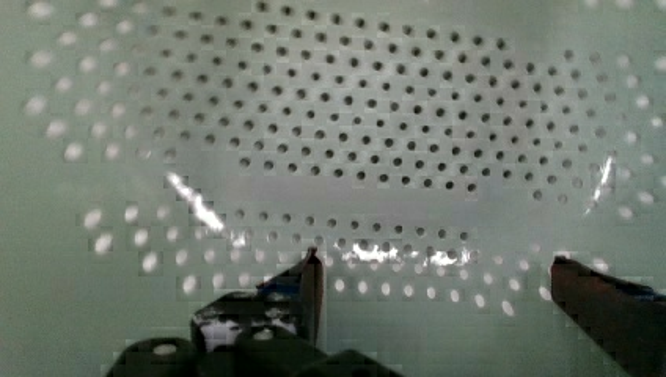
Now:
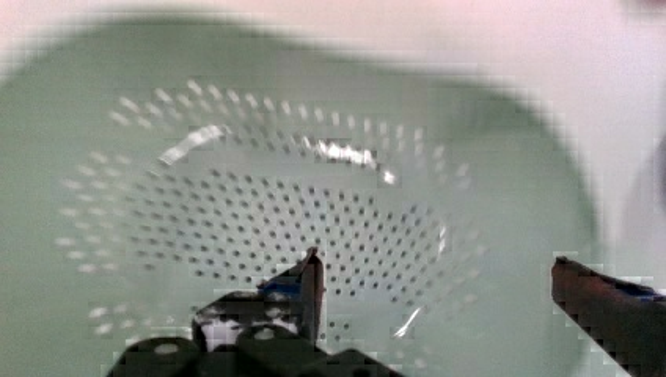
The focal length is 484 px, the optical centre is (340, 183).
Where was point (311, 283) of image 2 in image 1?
on the gripper
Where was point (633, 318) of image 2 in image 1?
on the gripper
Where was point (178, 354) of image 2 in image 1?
on the gripper
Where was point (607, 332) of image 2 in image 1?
on the gripper
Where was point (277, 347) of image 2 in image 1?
on the gripper
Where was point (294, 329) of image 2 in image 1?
on the gripper
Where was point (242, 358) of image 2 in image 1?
on the gripper
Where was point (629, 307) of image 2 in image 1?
on the gripper
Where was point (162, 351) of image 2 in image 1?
on the gripper
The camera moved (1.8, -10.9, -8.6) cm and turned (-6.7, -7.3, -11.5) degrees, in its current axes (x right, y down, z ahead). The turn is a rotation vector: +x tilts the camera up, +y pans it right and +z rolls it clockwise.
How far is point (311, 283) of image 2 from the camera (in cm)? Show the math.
Match in image 1: it moves with the camera, so can't triangulate
Estimated depth ≈ 13.6 cm
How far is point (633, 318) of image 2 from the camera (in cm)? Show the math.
Match in image 1: it moves with the camera, so can't triangulate
Estimated depth ≈ 12.6 cm
